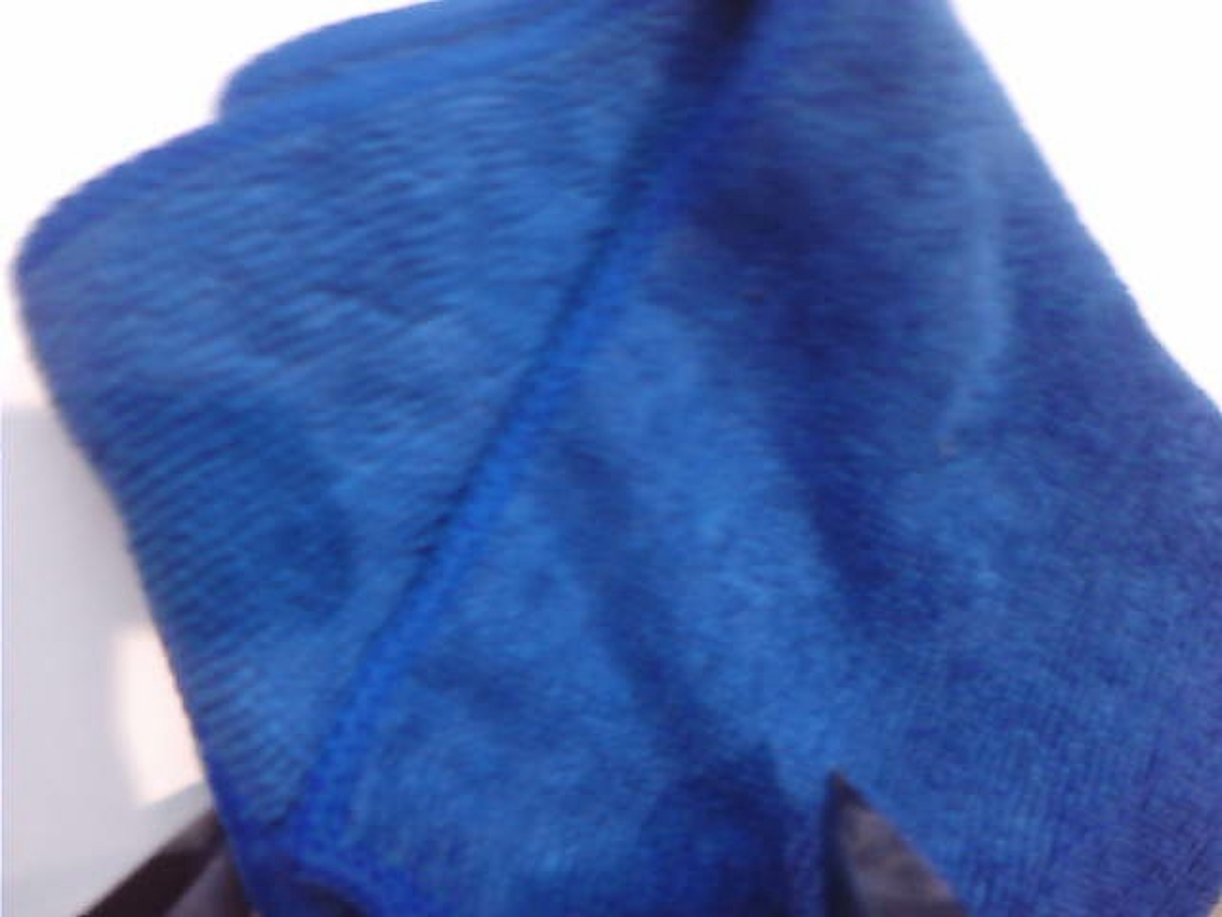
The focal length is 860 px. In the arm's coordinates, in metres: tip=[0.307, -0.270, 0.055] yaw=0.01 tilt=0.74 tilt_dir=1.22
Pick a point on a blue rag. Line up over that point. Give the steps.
Blue rag: pixel (669, 478)
Where the gripper would land: (519, 786)
Error right in the picture ≈ 0.017 m
Error up in the picture ≈ 0.039 m
Picture right, in the arm's axes = (cos(yaw), sin(yaw)) = (cos(0.01), sin(0.01)) = (1.000, 0.010)
Picture up, in the arm's axes = (-sin(yaw), cos(yaw)) = (-0.010, 1.000)
Move = error right × picture right + error up × picture up = 0.017 × (1.000, 0.010) + 0.039 × (-0.010, 1.000) = (0.017, 0.039) m
Target = tip + move = (0.307, -0.270) + (0.017, 0.039) = (0.324, -0.231) m
Length of the move = √(0.017² + 0.039²) = 0.043 m
Lined up before moving (within 0.02 m)? 0.043 ≥ 0.02, so no
